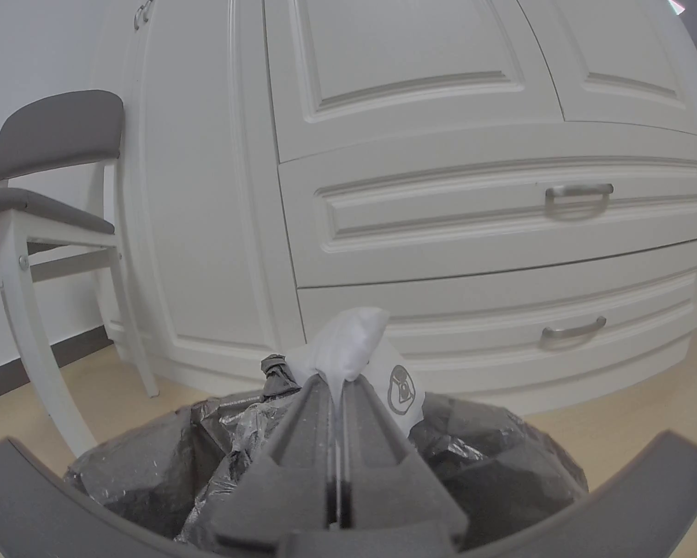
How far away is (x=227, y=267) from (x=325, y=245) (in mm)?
180

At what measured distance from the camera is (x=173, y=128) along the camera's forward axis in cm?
32.8

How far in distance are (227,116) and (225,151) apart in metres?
0.060

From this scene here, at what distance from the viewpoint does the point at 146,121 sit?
33.9cm

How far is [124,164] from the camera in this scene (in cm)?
38.1

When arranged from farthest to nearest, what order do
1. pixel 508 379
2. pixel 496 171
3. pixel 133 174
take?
pixel 133 174
pixel 508 379
pixel 496 171

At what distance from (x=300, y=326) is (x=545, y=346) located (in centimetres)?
36.4

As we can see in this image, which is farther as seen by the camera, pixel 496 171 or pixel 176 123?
pixel 176 123

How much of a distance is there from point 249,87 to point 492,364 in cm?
55.2

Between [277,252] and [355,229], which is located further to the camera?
[277,252]

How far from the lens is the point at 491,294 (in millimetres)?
287

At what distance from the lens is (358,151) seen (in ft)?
0.904

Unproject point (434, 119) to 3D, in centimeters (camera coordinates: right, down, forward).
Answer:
(10.8, -19.2, 24.6)

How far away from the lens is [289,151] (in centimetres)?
29.6

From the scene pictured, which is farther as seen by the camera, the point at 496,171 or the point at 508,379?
the point at 508,379

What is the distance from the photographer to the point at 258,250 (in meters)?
0.347

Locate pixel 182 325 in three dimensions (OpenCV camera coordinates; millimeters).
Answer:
(-352, 107, 441)

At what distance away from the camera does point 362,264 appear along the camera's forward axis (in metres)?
0.315

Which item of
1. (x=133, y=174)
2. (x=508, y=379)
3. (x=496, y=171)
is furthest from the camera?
(x=133, y=174)

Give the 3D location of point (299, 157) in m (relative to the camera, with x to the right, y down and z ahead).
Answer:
(-0.066, -0.165, 0.297)

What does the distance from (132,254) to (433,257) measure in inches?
24.98

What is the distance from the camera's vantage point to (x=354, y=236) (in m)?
0.308

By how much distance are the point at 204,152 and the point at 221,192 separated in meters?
0.082
